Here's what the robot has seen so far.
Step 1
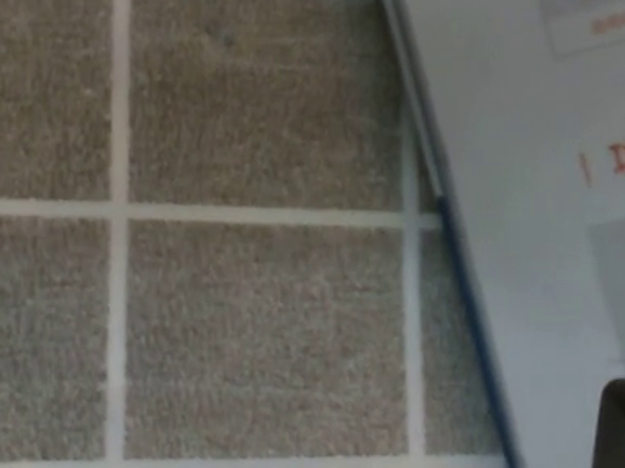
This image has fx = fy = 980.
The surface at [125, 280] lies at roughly 7.5 inches from the camera.
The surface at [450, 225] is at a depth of 8.1 inches.
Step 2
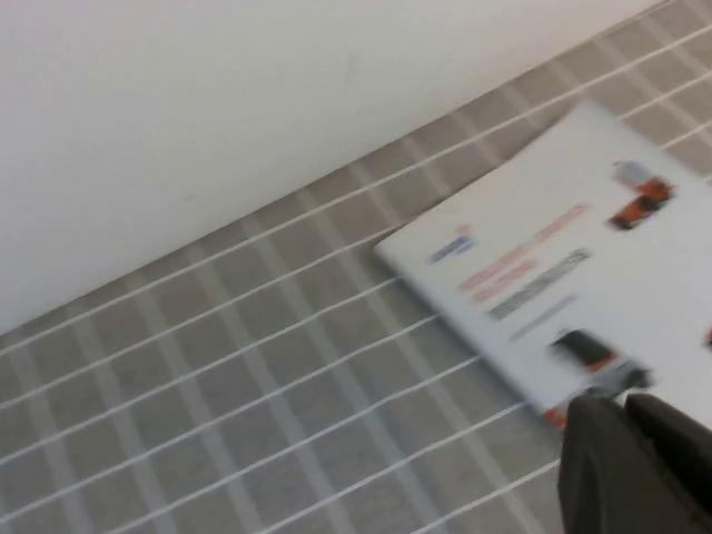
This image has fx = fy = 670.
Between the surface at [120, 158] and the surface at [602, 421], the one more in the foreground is the surface at [602, 421].
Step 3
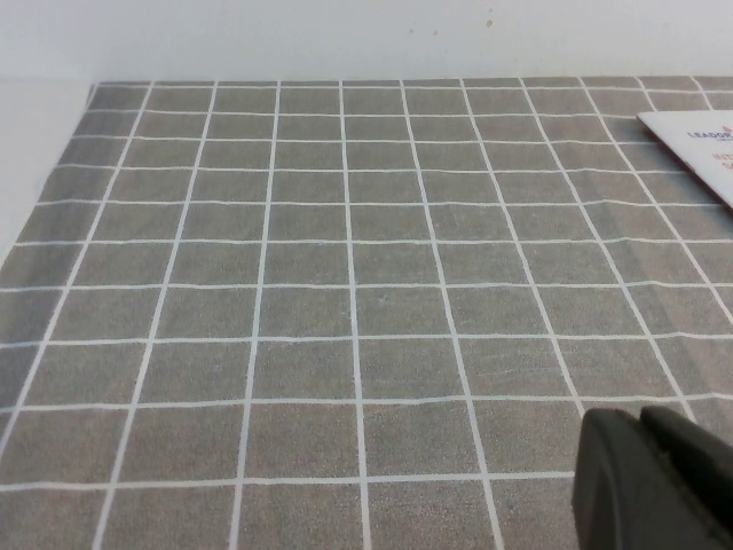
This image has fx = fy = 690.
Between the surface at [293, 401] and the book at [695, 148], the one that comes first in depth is the surface at [293, 401].
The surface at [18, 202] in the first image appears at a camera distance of 7.4 inches.
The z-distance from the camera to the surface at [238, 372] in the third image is 13.2 inches.
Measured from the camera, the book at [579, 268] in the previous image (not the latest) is 19.5 inches away.
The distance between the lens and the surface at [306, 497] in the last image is 11.2 inches.
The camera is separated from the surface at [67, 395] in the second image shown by 19.4 inches.
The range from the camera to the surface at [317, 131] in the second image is 20.2 inches.
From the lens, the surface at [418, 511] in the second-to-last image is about 16.5 inches away.
